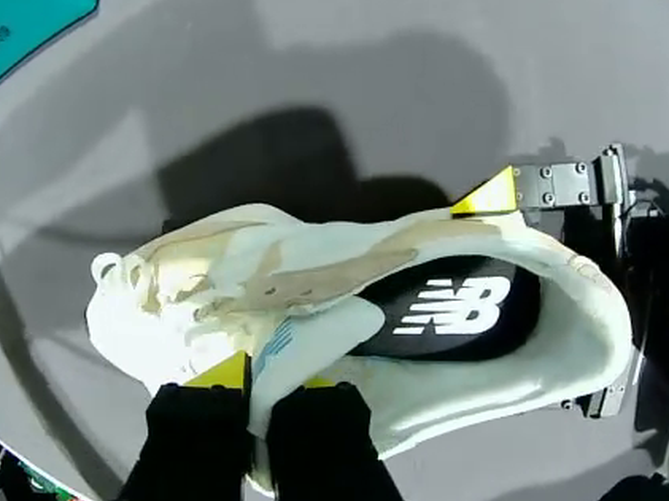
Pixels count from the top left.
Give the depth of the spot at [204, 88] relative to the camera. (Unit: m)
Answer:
0.196 m
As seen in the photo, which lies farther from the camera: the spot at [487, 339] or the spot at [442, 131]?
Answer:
The spot at [442, 131]
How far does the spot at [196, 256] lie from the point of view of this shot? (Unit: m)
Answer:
0.154 m
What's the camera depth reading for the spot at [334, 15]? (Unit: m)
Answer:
0.178 m
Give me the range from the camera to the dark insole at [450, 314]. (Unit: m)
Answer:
0.161 m
